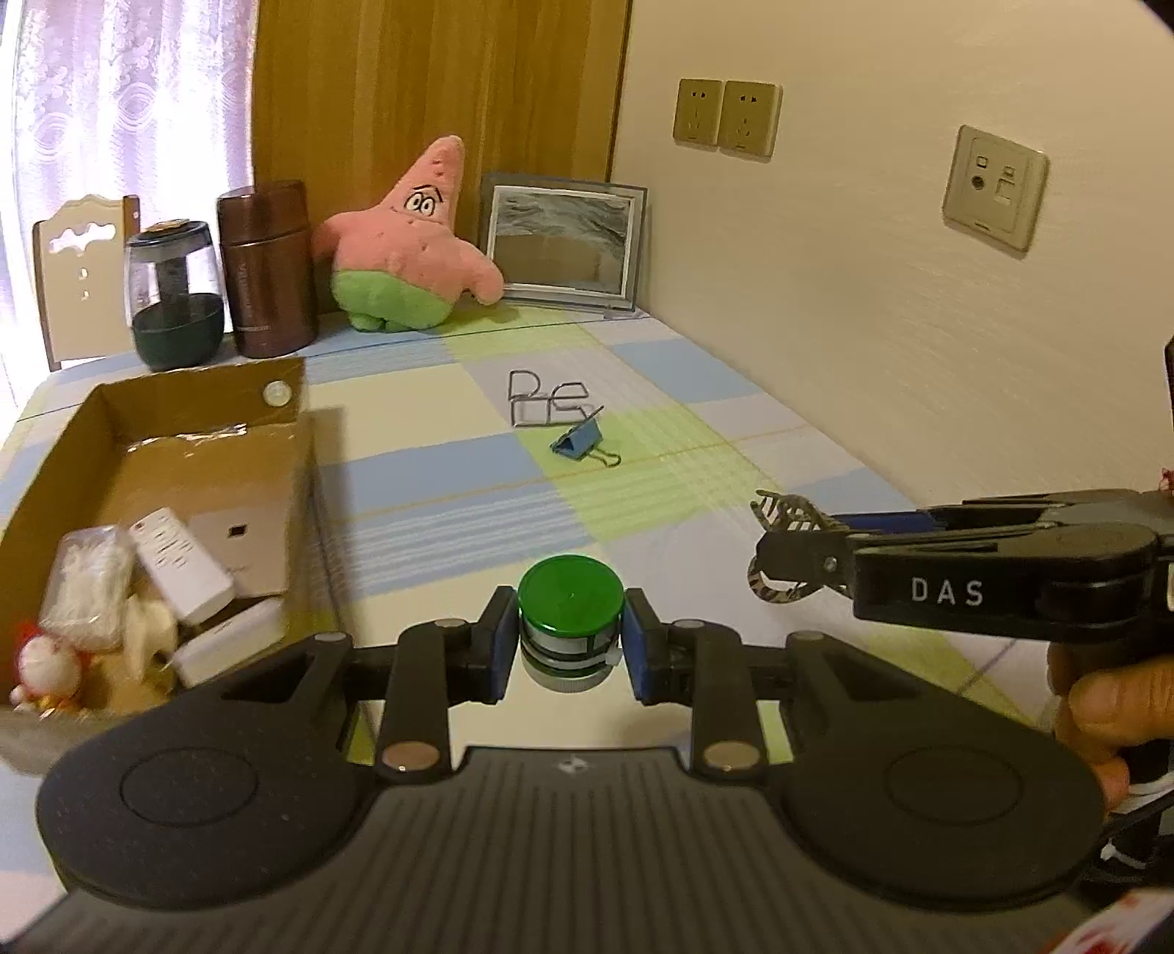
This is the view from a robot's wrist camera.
(1) Reading the picture as a north-up map, is the blue binder clip further south than the green lid?
Solution: no
(2) Held up as a printed transparency and seen from its reverse side, which side of the brown canister would the blue binder clip be on, left or right?
Solution: left
(3) Panning a tight window horizontally from the brown canister toward the green lid: is that a pan to the left or right?
Solution: right
(4) If a person described the blue binder clip as being to the left of the white remote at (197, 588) here, did they get it right?
Solution: no
(5) With fake shallow focus locked on the nearest part of the scene, which of the white remote or the brown canister would look crisper?
Solution: the white remote
(6) Knock the green lid into the white remote: which way does the white remote go on camera, left or right?
Solution: left
